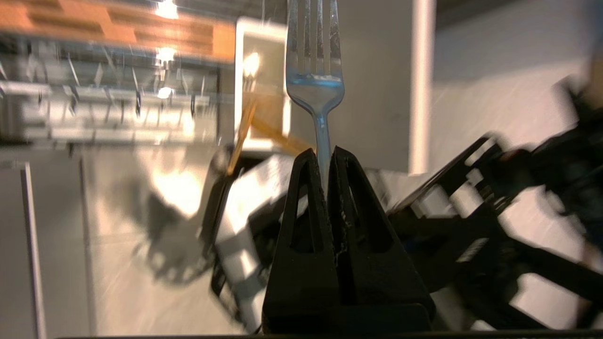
farther item, the point at column 275, row 171 vs the point at column 139, row 153 = the point at column 139, row 153
the point at column 139, row 153 ↔ the point at column 275, row 171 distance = 43.5 centimetres
